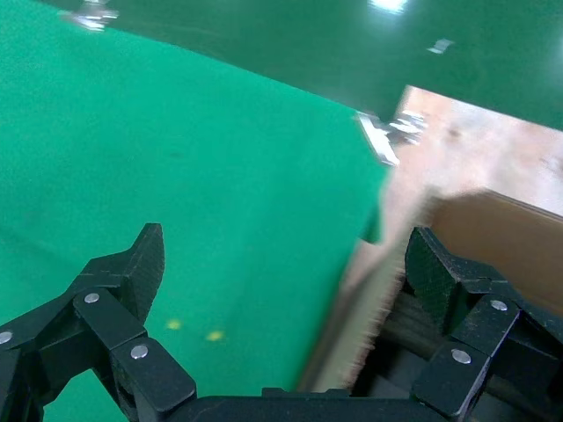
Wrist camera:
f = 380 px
Determine whether the point at (33, 82) or the point at (119, 243) is closer to the camera. -> point at (119, 243)
what depth is the point at (232, 66) at
Answer in metres. Number only. -> 0.503
What depth would a depth sensor at the camera report for the point at (90, 207) in metres? Number only. -> 0.484
